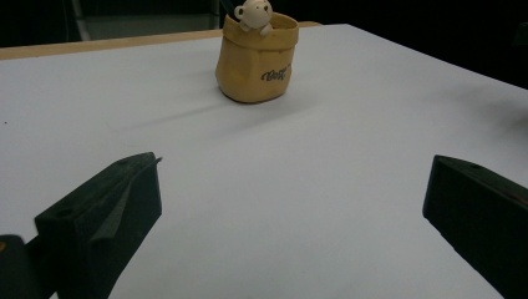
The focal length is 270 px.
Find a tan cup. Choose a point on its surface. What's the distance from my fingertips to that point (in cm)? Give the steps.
Where the fingertips would meet: at (287, 164), depth ≈ 11.2 cm
Tan cup: at (253, 66), depth ≈ 26.3 cm
Forward = object depth - fingertip depth = 26.3 - 11.2 = 15.1 cm
Right of the fingertips ≈ -2.1 cm
Down from the fingertips ≈ -8.8 cm
Distance = √(forward² + right² + down²) = √(15.1² + (-2.1)² + (-8.8)²) = 17.6 cm
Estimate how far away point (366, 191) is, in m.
0.213
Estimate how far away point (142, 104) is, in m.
0.265
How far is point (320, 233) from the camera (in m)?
0.177
